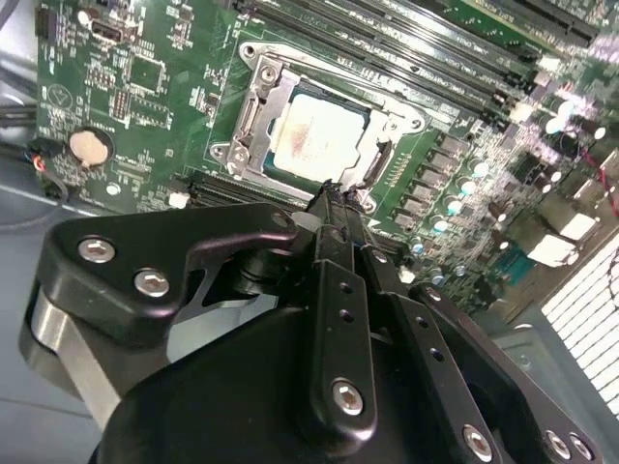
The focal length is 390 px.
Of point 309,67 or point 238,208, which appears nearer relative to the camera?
point 238,208

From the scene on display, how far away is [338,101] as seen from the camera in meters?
0.196

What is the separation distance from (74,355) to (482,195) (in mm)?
224

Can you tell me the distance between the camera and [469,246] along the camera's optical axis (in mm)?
252

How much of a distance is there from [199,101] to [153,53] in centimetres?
3.0

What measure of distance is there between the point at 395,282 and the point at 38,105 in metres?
0.206

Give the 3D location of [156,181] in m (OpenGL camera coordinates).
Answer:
(-0.089, 0.029, -0.225)

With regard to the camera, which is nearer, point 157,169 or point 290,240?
point 290,240

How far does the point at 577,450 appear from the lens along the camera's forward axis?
0.078 metres

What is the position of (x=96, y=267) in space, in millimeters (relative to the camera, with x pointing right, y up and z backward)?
(-37, -6, -67)

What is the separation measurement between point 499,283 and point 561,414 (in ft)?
0.626

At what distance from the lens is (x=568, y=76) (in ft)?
0.632

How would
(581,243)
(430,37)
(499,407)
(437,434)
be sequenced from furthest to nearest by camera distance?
(581,243) > (430,37) > (499,407) > (437,434)

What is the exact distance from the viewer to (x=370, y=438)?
6.0cm

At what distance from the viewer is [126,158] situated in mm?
217

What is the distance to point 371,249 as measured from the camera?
128 millimetres

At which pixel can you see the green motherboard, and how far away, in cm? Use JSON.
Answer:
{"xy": [146, 116], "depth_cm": 20.4}

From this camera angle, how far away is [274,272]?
0.360ft
